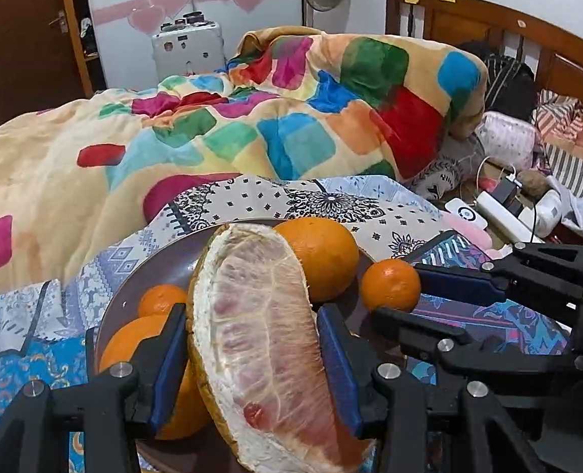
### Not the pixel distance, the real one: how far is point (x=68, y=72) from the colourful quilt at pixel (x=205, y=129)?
approx. 82.5in

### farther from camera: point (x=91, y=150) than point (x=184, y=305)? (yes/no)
yes

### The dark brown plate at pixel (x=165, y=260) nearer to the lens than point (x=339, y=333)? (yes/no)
no

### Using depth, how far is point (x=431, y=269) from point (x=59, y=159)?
approx. 21.5in

